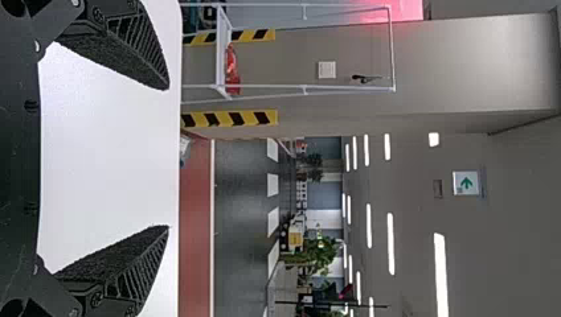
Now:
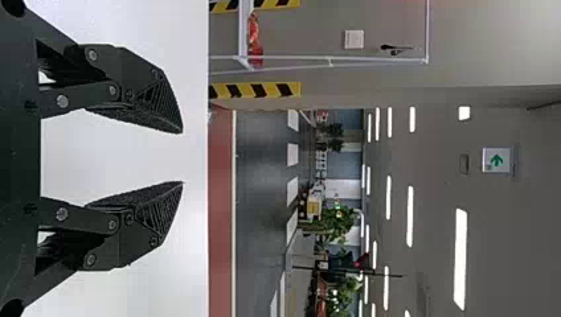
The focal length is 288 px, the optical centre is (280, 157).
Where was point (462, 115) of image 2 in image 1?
[432, 142]
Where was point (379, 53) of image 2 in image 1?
[351, 82]
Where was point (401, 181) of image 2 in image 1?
[380, 209]
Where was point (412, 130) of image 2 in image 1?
[387, 158]
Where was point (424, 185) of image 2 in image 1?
[402, 211]
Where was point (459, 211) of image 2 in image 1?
[437, 236]
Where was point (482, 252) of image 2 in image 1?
[461, 276]
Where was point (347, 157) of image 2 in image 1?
[327, 187]
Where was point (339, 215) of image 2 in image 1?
[321, 246]
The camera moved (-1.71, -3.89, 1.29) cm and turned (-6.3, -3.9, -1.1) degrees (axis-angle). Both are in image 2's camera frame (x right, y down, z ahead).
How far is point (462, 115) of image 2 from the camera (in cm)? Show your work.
Same point in image 1: (432, 142)
Lens distortion: small
Without the rotation = (432, 142) rotated by (6.3, 3.9, 1.1) degrees = (461, 112)
Shift in y = 112 - 115 = -3 px, too small to triangulate
Depth: about 364.3 cm
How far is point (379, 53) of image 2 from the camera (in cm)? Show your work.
Same point in image 1: (351, 82)
Lens distortion: small
Without the rotation = (351, 82) rotated by (6.3, 3.9, 1.1) degrees = (377, 47)
Shift in y = 47 - 53 = -6 px, too small to triangulate
Depth: about 190.2 cm
